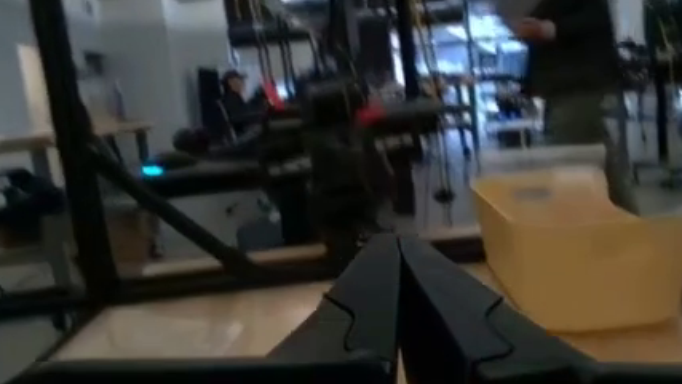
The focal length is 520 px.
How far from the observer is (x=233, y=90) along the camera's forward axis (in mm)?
4758

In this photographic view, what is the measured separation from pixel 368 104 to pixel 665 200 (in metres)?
3.607

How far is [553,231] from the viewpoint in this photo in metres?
0.484

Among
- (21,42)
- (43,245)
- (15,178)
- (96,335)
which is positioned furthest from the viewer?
(21,42)

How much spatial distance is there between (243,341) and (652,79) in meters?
4.239

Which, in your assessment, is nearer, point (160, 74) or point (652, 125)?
point (652, 125)

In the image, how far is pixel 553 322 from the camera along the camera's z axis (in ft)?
1.711

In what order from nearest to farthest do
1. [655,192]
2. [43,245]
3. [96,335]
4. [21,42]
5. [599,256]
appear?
1. [599,256]
2. [96,335]
3. [43,245]
4. [655,192]
5. [21,42]

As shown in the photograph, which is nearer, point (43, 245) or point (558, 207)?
point (558, 207)

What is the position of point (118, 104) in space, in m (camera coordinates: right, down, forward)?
(-1.431, -0.563, 3.312)

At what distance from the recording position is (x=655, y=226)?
0.477m

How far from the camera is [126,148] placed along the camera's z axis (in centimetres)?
358.0

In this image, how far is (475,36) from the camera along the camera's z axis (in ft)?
14.363

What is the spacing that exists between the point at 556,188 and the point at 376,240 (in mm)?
670

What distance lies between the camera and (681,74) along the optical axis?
3.777m

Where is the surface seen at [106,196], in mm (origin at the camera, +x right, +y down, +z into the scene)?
(-342, 5, 756)

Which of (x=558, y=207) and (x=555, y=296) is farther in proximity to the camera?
(x=558, y=207)

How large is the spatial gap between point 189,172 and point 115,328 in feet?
1.748

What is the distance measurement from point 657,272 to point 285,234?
813mm

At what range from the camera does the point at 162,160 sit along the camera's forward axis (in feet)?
3.996

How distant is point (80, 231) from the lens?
29.13 inches

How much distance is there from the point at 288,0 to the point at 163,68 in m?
1.330

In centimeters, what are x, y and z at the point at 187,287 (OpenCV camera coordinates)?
(-22.5, 13.9, 76.7)
